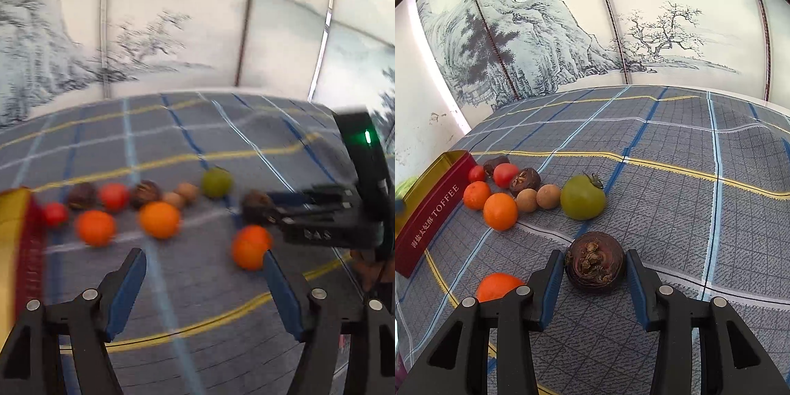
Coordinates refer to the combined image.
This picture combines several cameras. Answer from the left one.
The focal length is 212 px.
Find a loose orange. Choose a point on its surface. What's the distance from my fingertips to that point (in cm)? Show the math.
Where the fingertips would meet: pixel (204, 252), depth: about 13.1 cm
Loose orange: pixel (249, 247), depth: about 17.1 cm
Forward = object depth - fingertip depth = 17.1 - 13.1 = 4.0 cm
Right of the fingertips: about 3.8 cm
Down from the fingertips: about 0.7 cm
Straight-line distance = sqrt(forward^2 + right^2 + down^2) = sqrt(4.0^2 + 3.8^2 + 0.7^2) = 5.6 cm
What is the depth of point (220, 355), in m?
0.130
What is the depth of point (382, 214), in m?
0.113
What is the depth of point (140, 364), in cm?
11.8
